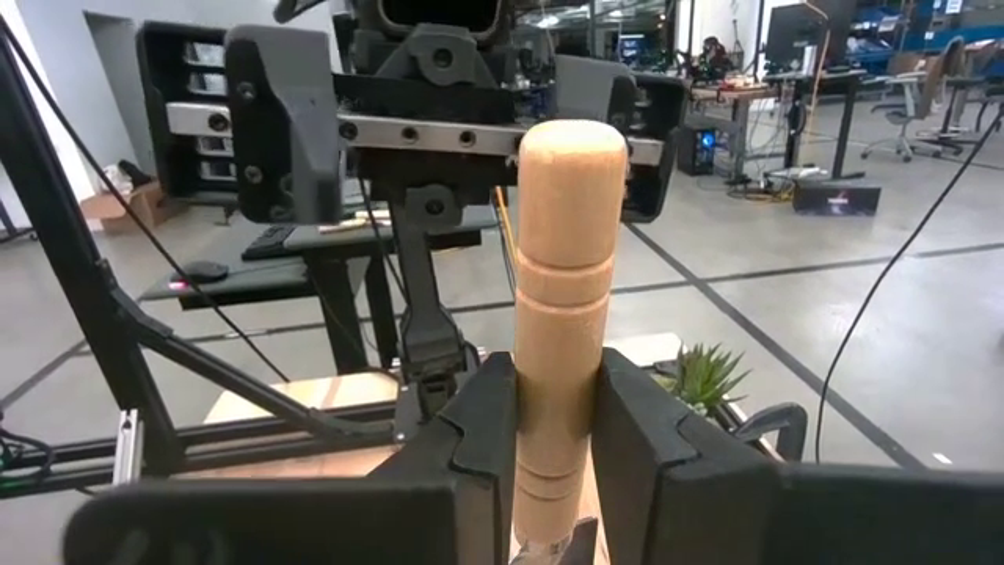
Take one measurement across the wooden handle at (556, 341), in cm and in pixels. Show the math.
Real size ≈ 1.6 cm
Opposite edges: (515, 340), (603, 344)
Size in the image = √((603 - 515)² + (344 - 340)²) = 88 px
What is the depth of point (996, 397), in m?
1.917
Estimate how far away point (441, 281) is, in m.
3.340
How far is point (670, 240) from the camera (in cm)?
371.9
